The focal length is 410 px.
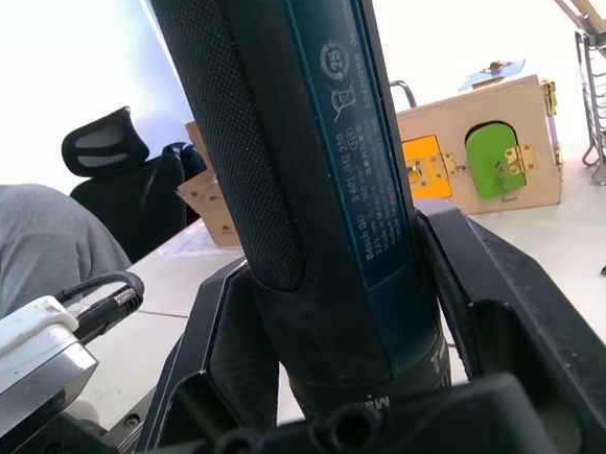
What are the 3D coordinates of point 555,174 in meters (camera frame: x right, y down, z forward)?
(0.239, -0.049, 0.379)

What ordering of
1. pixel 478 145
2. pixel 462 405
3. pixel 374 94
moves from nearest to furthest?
pixel 462 405
pixel 374 94
pixel 478 145

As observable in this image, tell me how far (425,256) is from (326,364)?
2.7cm

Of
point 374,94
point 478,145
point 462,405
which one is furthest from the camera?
point 478,145

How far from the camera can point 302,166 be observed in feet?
0.20

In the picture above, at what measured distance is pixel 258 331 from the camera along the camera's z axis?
8.0cm

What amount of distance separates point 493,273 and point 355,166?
0.086ft

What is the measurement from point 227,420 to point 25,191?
992 mm

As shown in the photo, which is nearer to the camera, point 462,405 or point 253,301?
point 462,405

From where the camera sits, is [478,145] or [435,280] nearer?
[435,280]

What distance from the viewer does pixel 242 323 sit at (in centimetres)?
7.6

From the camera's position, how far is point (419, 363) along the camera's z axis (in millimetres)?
78

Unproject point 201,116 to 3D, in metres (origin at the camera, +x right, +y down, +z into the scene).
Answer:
(-0.016, -0.018, 0.065)

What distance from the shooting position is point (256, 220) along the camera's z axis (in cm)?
6.8

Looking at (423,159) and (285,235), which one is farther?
(423,159)

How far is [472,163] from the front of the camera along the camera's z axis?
1.260 ft

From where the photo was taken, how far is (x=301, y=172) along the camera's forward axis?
0.06 meters

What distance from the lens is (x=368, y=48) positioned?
6.3 centimetres

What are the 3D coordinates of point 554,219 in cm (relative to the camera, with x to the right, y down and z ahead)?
(24.1, -0.7, 38.5)

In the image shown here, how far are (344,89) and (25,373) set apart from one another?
9.9cm

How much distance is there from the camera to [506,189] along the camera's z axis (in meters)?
0.39

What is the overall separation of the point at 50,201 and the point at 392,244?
991 mm

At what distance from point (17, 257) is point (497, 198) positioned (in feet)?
2.95
